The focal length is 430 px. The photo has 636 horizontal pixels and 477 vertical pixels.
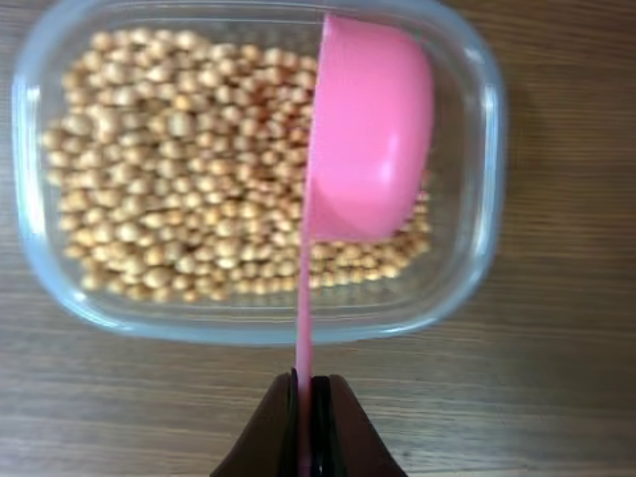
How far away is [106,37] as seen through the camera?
0.136 meters

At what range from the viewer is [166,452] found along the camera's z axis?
0.730 ft

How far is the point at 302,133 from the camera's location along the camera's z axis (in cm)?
16.9

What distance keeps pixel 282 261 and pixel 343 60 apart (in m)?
0.080

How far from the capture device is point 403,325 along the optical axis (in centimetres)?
15.2

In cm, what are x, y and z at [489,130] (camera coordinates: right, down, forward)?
(5.7, -3.6, 14.4)

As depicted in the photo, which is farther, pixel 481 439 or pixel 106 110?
pixel 481 439

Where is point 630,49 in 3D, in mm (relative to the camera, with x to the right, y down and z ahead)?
(159, -96, 220)

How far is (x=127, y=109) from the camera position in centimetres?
14.1

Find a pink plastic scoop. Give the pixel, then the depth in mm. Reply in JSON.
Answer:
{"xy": [365, 126], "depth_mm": 109}

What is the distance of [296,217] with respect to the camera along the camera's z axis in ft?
0.559

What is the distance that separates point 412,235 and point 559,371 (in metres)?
0.131

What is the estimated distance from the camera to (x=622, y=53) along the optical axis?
21.9cm

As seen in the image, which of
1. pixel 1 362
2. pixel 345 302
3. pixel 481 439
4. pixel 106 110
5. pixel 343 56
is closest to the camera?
pixel 343 56

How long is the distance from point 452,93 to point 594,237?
13.3 cm

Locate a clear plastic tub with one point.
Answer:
[463,199]

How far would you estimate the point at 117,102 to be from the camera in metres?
0.139

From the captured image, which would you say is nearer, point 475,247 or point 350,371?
point 475,247

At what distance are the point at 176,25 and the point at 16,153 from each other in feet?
0.216
